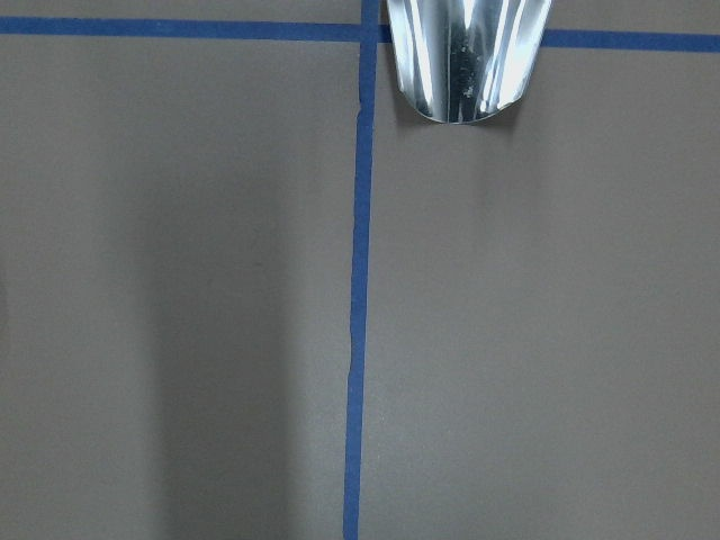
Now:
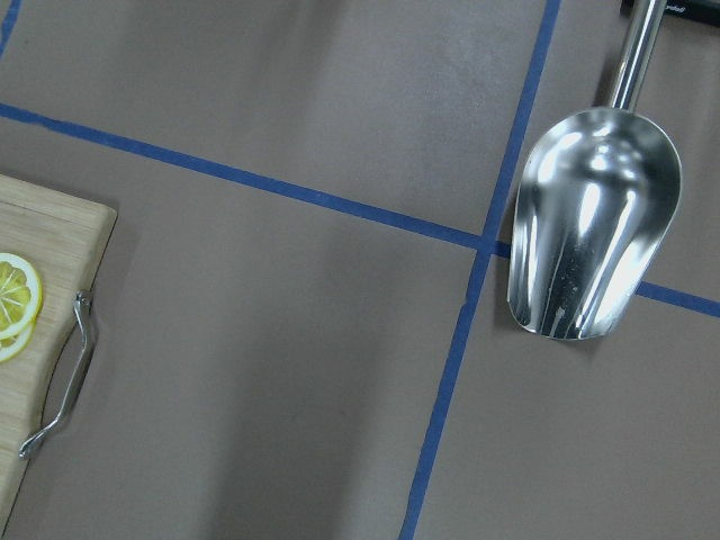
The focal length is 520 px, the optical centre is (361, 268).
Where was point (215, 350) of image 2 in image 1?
[101, 235]
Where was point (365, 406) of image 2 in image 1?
[280, 251]
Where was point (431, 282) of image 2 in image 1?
[317, 95]
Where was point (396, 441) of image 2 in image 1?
[323, 278]
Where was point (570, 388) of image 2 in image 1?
[495, 173]
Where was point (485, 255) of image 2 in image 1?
[371, 46]
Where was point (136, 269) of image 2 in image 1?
out of view
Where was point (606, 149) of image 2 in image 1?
out of view
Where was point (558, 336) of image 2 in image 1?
[468, 119]
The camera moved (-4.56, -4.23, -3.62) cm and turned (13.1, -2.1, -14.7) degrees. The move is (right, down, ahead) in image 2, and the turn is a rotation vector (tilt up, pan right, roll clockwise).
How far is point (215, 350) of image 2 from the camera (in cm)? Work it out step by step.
Same point in image 1: (101, 235)
Lens distortion: small
With the camera's turn undone = (101, 235) rotated by (-13.1, 2.1, 14.7) degrees = (126, 291)
Shift in x = 126 - 215 = -89 px
Pixels from centre = 126 - 361 = -235 px
Depth = (focal length * move right - pixels from centre * move ahead) / shift = (520 * (-4.56) - (-235) * (-3.62)) / (-89) = (-2371.2 - 850.7) / (-89) = -3221.9 / (-89) = 36.2 cm
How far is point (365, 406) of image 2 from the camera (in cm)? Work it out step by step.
Same point in image 1: (280, 251)
Lens distortion: small
With the camera's turn undone = (280, 251) rotated by (-13.1, 2.1, 14.7) degrees = (290, 352)
Shift in x = 290 - 365 = -75 px
Pixels from centre = 290 - 361 = -71 px
Depth = (focal length * move right - pixels from centre * move ahead) / shift = (520 * (-4.56) - (-71) * (-3.62)) / (-75) = (-2371.2 - 257.02) / (-75) = -2628.22 / (-75) = 35.0 cm
